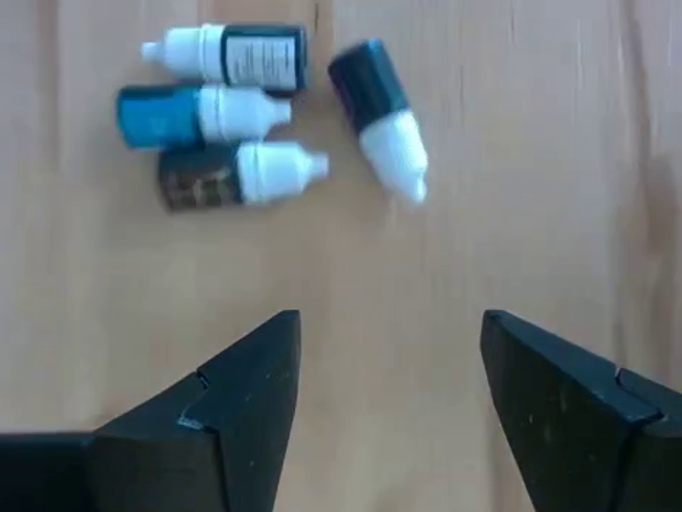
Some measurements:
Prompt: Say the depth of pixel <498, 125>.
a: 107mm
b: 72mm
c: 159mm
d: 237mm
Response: c

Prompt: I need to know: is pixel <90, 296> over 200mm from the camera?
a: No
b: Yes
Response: a

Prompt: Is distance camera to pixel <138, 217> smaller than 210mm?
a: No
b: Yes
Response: b

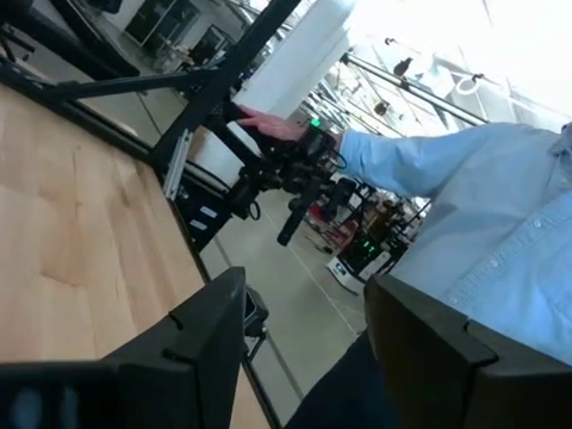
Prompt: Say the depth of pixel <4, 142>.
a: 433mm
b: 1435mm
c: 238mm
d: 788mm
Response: a

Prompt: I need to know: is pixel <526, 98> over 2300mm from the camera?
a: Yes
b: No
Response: a

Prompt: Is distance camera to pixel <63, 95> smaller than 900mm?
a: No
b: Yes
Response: b

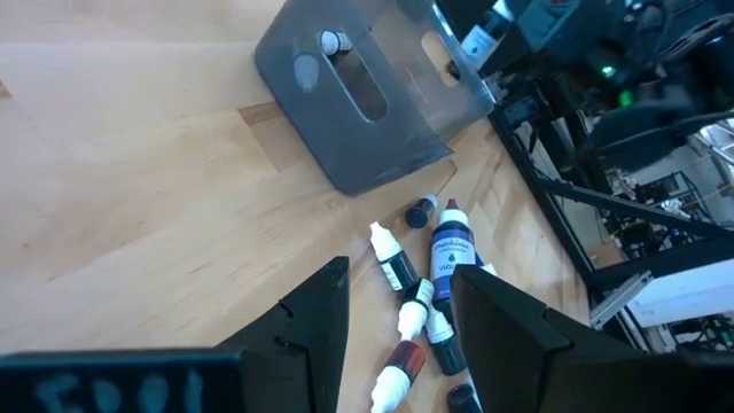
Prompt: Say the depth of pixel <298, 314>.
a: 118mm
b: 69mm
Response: b

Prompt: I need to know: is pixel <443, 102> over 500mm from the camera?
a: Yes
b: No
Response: b

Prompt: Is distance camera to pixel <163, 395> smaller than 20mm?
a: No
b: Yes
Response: a

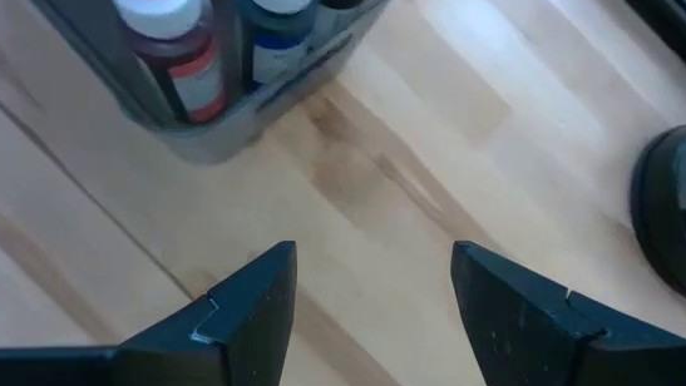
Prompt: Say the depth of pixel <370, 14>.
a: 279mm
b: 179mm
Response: b

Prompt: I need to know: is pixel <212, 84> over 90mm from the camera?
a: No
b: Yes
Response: b

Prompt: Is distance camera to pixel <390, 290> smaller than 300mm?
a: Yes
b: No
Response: a

